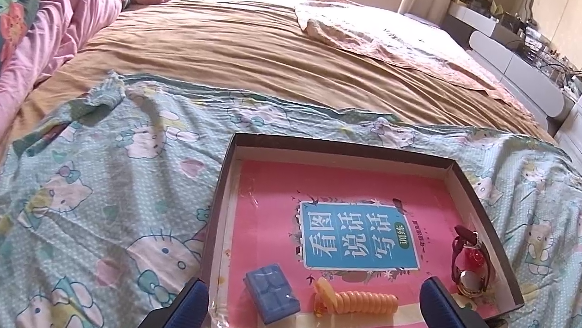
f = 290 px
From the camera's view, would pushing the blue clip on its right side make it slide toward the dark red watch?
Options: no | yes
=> no
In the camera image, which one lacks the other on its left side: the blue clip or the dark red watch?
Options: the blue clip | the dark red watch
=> the blue clip
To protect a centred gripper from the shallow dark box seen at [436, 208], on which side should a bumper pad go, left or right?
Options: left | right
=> right
